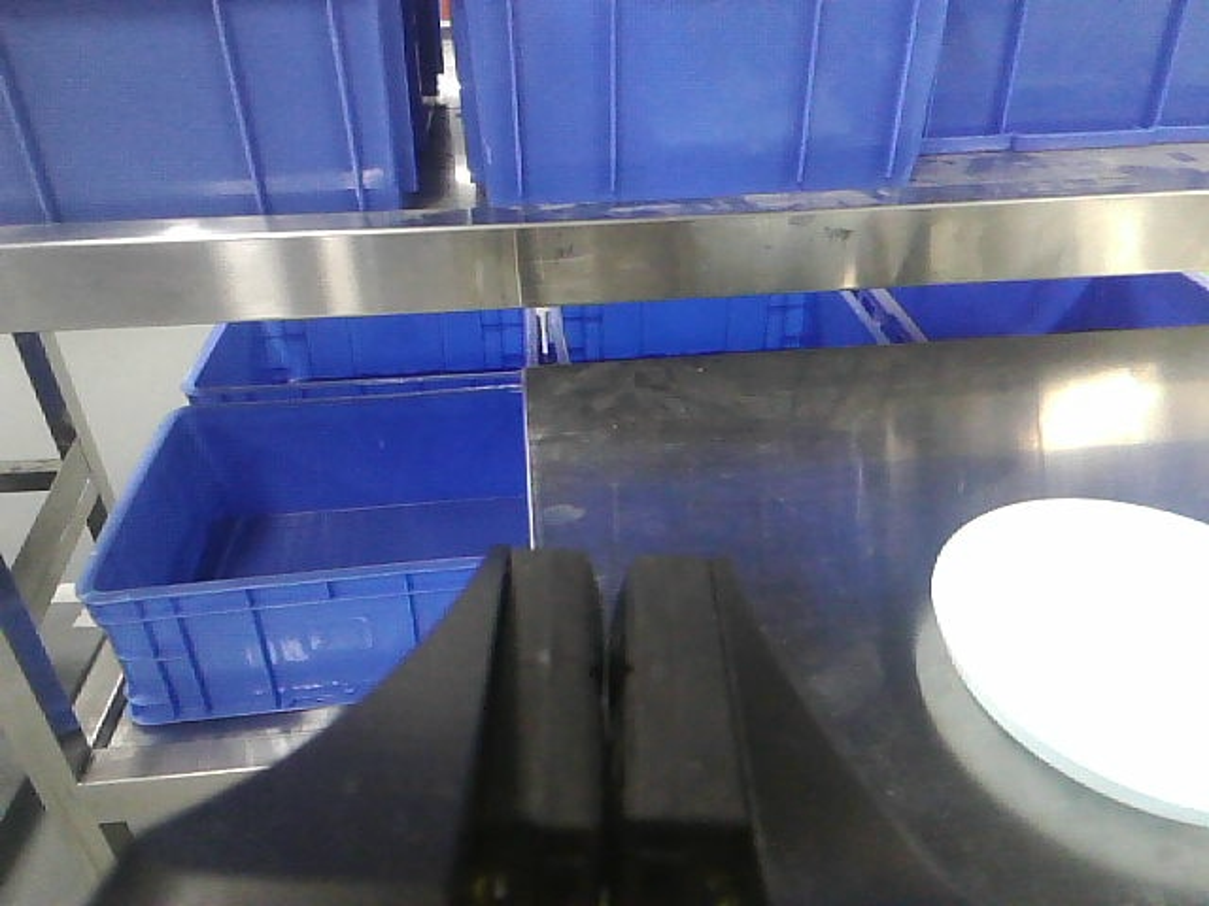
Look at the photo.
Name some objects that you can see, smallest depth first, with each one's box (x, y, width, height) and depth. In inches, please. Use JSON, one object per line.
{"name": "white plate", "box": [931, 498, 278, 329], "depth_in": 16.8}
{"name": "blue plastic bin", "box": [0, 0, 423, 223], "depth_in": 22.9}
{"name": "blue plastic bin", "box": [453, 0, 493, 204], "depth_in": 24.3}
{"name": "metal shelf rack", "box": [0, 111, 1209, 761], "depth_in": 24.4}
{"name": "blue plastic bin", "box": [926, 0, 283, 153], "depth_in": 29.1}
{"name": "metal shelf rack", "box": [0, 332, 113, 540], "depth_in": 31.3}
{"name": "blue plastic bin", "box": [81, 389, 448, 336], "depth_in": 44.8}
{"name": "blue plastic bin", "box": [559, 293, 319, 69], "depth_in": 54.1}
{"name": "blue plastic bin", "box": [183, 310, 342, 94], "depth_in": 57.2}

